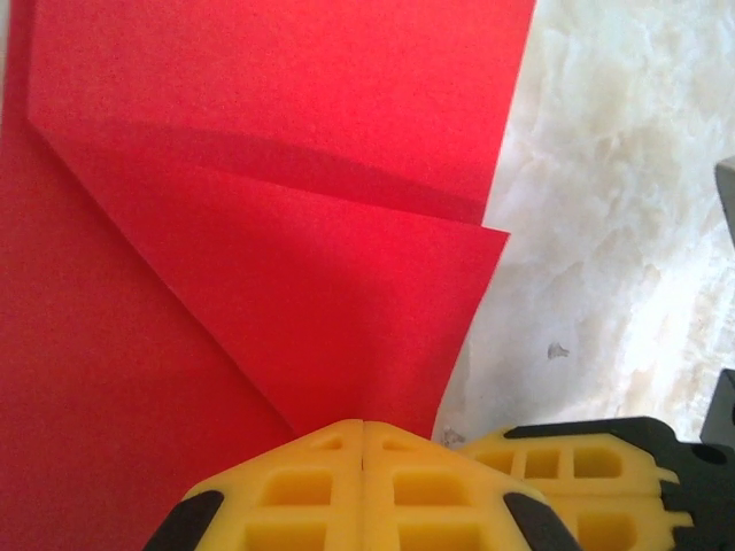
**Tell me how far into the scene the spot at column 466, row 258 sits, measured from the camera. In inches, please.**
The spot at column 466, row 258 sits about 4.3 inches away.

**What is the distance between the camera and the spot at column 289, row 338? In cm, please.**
8.7 centimeters, roughly.

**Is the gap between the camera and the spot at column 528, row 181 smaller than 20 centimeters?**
Yes.

